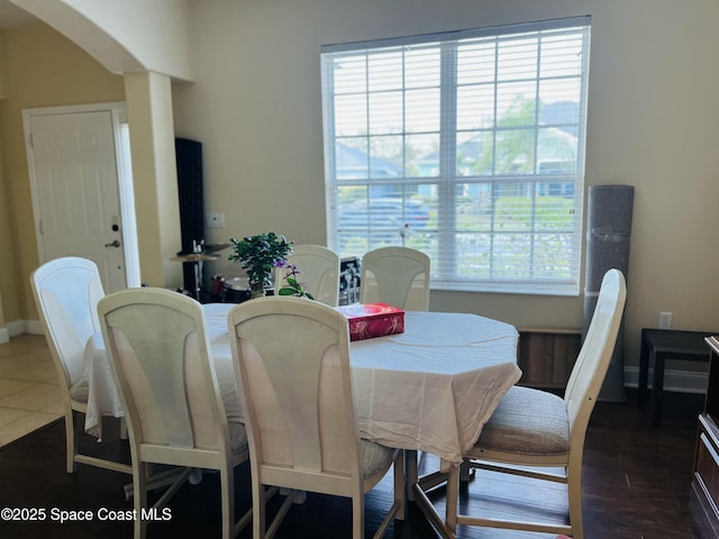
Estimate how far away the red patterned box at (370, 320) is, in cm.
209.3
